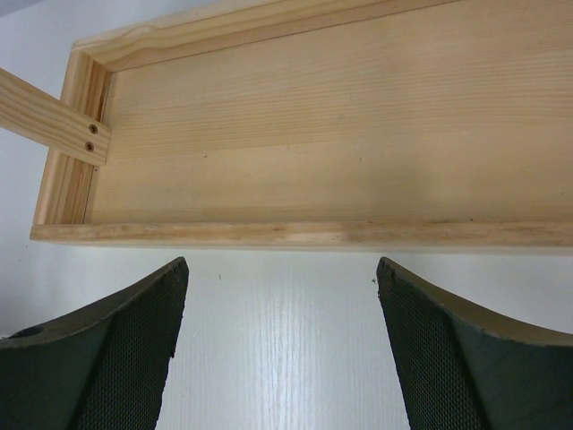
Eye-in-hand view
What distance lies between the wooden tray at (269,123) and the tips of the gripper?

22.5cm in a straight line.

